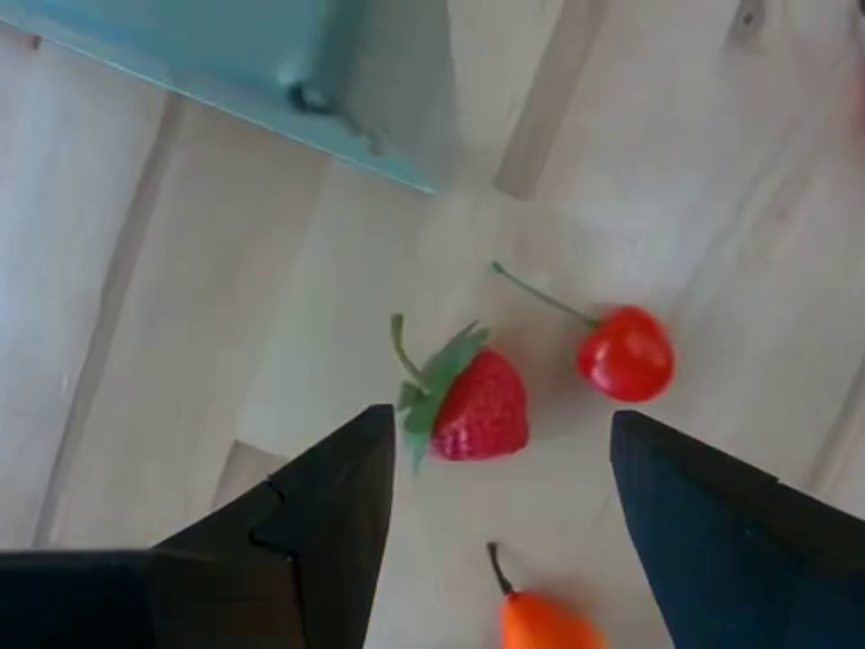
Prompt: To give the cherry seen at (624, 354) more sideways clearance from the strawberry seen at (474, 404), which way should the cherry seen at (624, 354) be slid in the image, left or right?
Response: Right

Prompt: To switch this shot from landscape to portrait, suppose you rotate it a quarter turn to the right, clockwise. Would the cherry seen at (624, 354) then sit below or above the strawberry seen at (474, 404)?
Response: Below

